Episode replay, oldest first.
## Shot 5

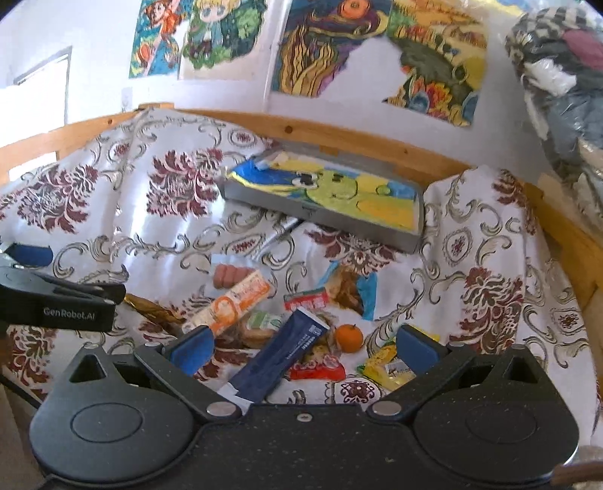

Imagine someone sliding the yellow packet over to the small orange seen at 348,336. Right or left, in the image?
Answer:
right
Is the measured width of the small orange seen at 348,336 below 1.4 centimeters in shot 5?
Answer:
nope
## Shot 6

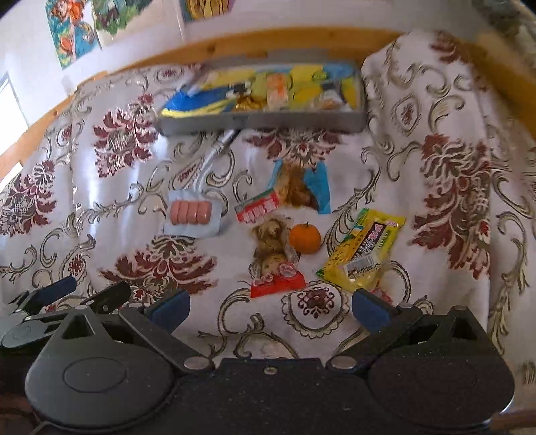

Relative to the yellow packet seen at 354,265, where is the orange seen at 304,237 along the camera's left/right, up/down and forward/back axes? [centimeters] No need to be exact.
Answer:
left: 4, up: 3 and forward: 4
